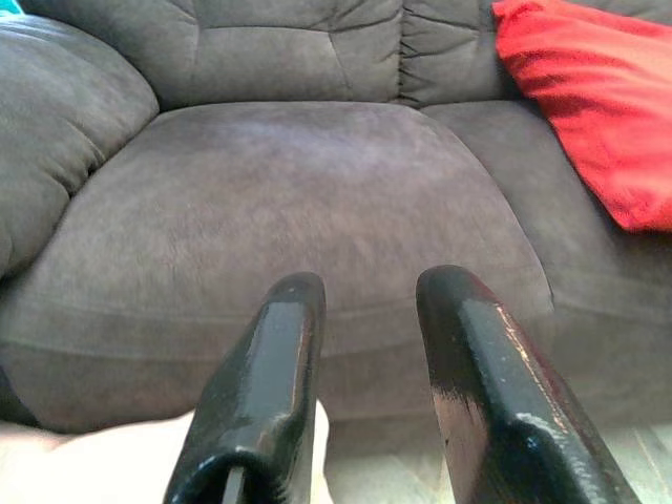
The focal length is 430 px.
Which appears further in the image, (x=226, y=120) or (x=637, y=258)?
(x=226, y=120)

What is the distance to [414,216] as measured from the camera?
1.388ft

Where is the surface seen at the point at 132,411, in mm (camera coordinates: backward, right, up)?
(-389, -186, -156)

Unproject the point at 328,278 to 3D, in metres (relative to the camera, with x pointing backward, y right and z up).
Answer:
(-0.381, -0.006, -0.032)

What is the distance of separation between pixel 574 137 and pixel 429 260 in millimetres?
286

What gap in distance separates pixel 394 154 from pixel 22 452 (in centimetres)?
45.9

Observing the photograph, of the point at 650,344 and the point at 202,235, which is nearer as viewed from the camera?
the point at 202,235

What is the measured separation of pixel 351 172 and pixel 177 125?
28.6cm

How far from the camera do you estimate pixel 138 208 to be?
406 mm

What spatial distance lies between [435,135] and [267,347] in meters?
0.56

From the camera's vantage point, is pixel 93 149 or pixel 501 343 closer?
pixel 501 343

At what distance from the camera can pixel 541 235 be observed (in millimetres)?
443

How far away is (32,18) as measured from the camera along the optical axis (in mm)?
663

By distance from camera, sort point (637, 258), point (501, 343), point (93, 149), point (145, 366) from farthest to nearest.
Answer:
point (93, 149)
point (637, 258)
point (145, 366)
point (501, 343)

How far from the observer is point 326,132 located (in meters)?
0.55

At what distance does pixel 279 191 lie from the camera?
16.79 inches

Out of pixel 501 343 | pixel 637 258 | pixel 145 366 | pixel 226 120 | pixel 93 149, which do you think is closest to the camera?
pixel 501 343

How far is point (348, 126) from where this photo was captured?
1.873 feet

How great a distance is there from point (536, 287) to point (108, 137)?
518mm

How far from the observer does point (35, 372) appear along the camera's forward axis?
35.7cm

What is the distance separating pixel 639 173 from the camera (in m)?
0.41

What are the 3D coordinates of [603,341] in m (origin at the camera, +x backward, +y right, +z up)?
(-0.433, 0.277, -0.102)

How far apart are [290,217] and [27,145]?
0.808 ft
